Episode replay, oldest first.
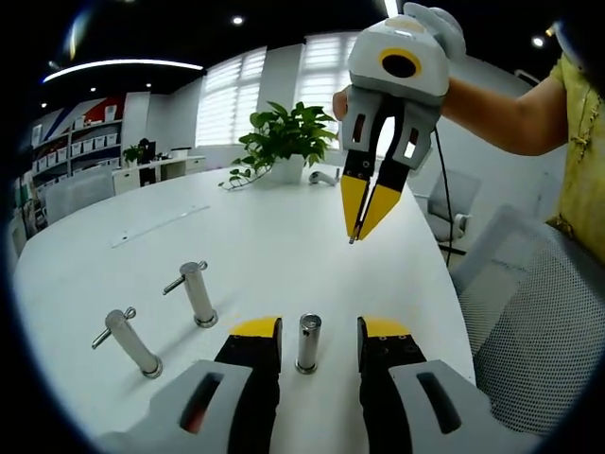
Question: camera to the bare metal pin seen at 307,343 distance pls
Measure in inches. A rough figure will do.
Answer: roughly 5 in

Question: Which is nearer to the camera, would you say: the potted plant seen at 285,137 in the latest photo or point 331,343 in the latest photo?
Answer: point 331,343 in the latest photo

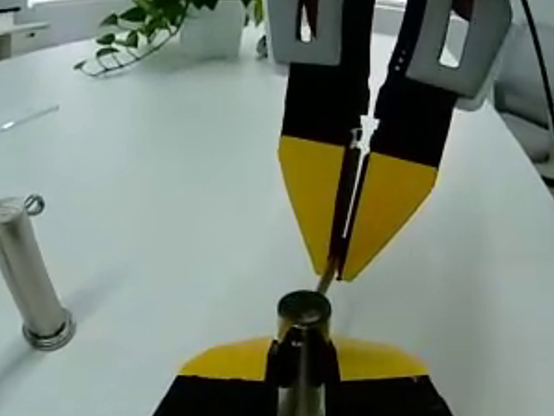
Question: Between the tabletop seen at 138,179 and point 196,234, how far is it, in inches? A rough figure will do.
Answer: roughly 4 in

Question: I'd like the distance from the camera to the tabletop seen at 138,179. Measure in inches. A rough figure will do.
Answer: roughly 11 in

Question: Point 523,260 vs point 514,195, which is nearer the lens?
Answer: point 523,260

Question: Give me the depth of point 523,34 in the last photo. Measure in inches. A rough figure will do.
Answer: roughly 57 in

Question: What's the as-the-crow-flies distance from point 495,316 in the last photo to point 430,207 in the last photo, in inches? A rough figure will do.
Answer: roughly 4 in

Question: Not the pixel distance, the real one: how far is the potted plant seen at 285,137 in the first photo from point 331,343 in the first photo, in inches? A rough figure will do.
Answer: roughly 28 in

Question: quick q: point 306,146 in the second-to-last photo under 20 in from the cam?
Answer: no

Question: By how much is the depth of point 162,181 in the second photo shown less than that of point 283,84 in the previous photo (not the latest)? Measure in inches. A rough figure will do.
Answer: 77 in

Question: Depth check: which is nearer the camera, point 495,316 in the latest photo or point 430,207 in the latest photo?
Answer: point 495,316 in the latest photo

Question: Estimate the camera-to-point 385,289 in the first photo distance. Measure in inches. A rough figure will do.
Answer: roughly 10 in

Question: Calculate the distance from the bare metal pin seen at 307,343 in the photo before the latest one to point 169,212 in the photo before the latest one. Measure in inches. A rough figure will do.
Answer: roughly 19 in

